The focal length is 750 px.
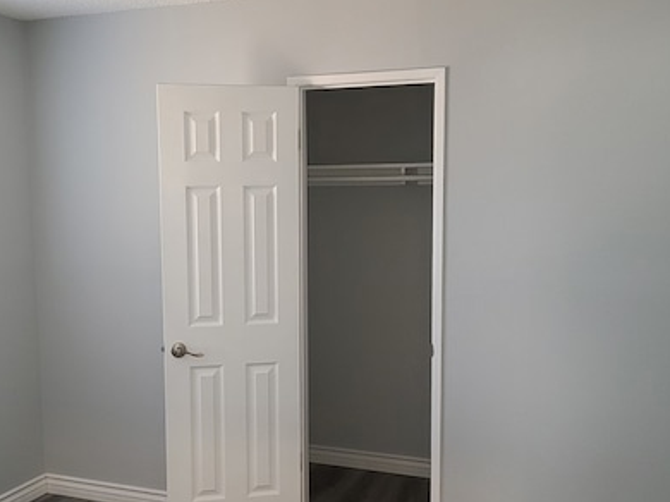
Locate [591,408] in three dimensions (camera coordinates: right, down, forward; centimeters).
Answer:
(107, 66, 319)

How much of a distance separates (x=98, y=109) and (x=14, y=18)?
0.67m

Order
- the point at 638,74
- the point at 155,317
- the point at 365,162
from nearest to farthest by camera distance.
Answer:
the point at 638,74 → the point at 155,317 → the point at 365,162

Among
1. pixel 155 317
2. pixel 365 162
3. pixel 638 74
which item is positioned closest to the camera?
pixel 638 74

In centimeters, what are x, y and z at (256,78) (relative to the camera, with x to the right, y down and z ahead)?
(-38, -83, 365)

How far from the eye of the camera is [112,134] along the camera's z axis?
3.89 m

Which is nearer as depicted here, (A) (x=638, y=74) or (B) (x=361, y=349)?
(A) (x=638, y=74)

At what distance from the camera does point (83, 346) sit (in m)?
4.03

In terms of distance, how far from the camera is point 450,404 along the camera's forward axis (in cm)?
341

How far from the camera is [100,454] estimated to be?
404 cm

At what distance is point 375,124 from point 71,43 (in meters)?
1.76

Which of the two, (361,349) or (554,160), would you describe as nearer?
(554,160)

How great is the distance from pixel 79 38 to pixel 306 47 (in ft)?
4.16

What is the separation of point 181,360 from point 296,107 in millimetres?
1290

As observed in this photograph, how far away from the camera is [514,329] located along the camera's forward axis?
3.29 meters

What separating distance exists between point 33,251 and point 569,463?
2.94m

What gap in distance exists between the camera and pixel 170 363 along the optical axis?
137 inches

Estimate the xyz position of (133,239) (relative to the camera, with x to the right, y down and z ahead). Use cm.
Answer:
(-105, -6, 388)

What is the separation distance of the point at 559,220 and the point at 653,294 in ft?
1.54

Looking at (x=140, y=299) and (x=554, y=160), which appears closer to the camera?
(x=554, y=160)

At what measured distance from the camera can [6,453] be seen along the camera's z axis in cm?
388

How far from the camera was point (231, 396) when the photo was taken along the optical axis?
3.53m

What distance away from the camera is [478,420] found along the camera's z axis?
3370mm
